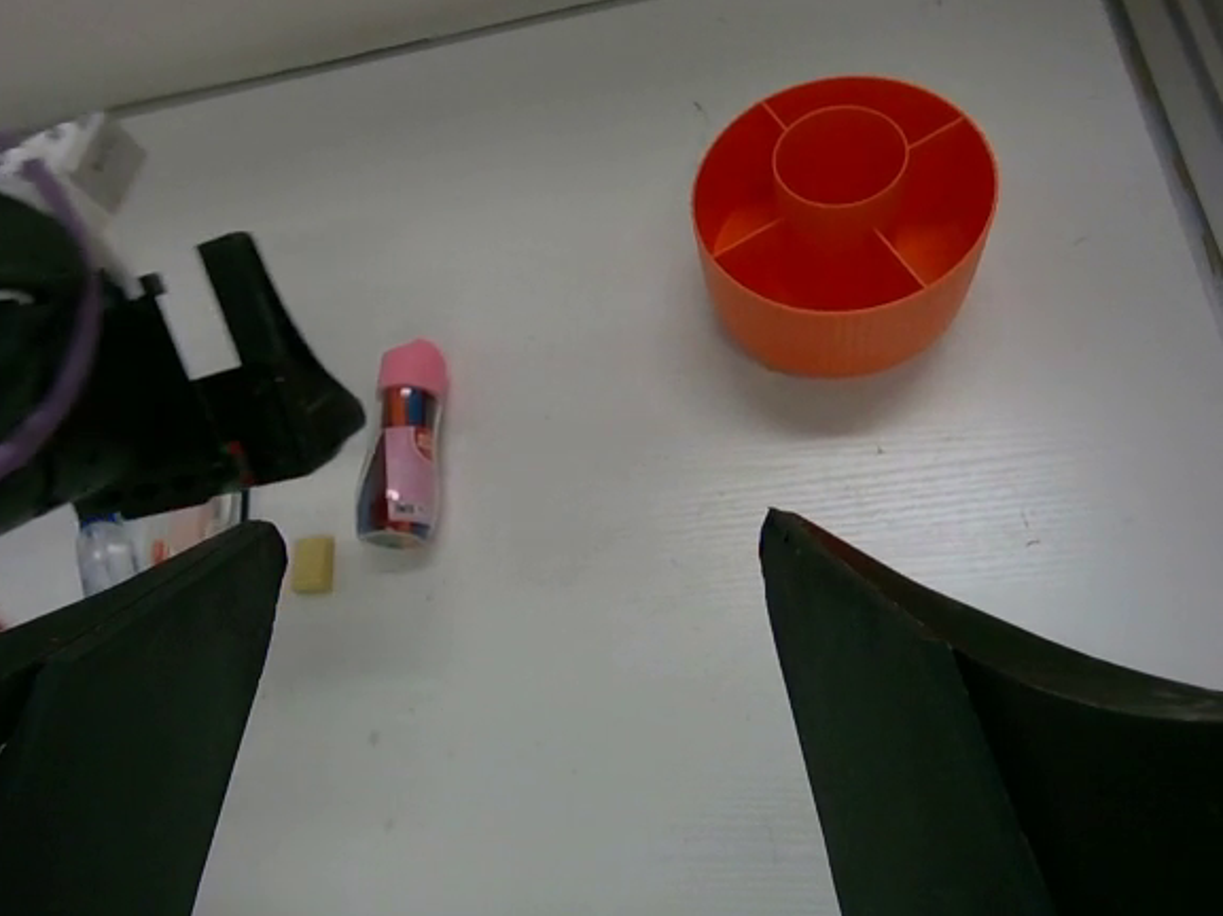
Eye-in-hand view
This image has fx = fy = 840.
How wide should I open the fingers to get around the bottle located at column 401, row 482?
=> 3.7 centimetres
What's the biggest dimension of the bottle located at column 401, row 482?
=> 12.7 centimetres
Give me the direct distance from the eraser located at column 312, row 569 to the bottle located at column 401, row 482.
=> 8.8 centimetres
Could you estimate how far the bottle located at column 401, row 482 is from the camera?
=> 48.3 centimetres
